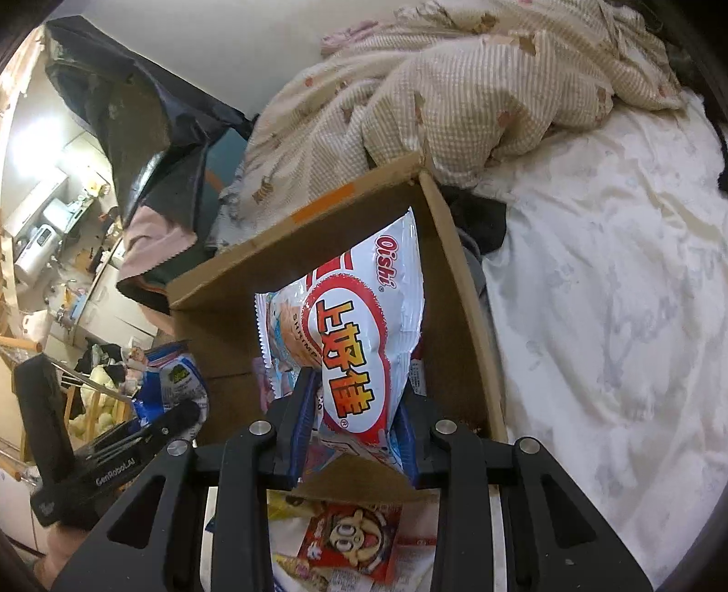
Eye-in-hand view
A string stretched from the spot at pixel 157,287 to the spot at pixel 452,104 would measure 64.2 cm.
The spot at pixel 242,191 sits 63.8 cm from the camera.
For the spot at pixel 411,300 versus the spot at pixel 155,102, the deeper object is the spot at pixel 155,102.
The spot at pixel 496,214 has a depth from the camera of 26.6 cm.
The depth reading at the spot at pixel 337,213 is 16.7 cm.
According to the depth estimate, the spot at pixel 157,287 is 50.4 cm from the camera.
